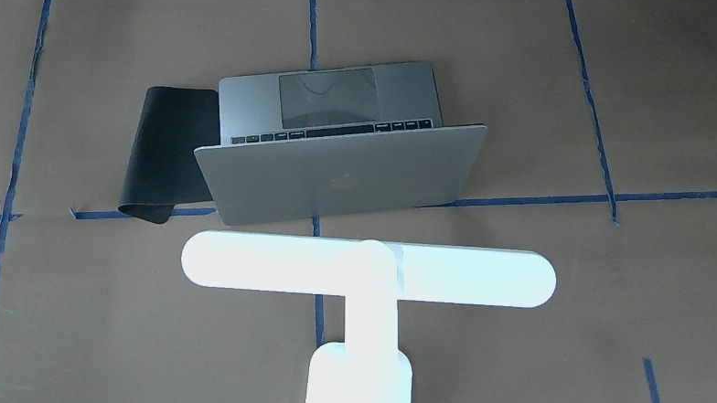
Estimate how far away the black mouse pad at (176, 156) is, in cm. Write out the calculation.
Actual size ≈ 19.9 cm
Endpoints: (159, 225), (194, 87)
Apparent size = sqrt((194 - 159)^2 + (225 - 87)^2) = 142 px
Focal length ≈ 630 px
Depth = focal length * actual size / apparent size = 630 * 19.9 / 142 = 88.3 cm
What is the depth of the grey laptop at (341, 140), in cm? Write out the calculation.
Actual size ≈ 21.6 cm
Endpoints: (334, 67), (348, 214)
Apparent size = sqrt((348 - 334)^2 + (214 - 67)^2) = 148 px
Depth = focal length * actual size / apparent size = 630 * 21.6 / 148 = 91.9 cm
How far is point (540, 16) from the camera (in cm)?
97.5
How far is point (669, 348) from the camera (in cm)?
77.9
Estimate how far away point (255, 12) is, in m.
0.961
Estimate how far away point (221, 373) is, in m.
0.752
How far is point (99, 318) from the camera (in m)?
0.770
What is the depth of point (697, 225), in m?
0.848
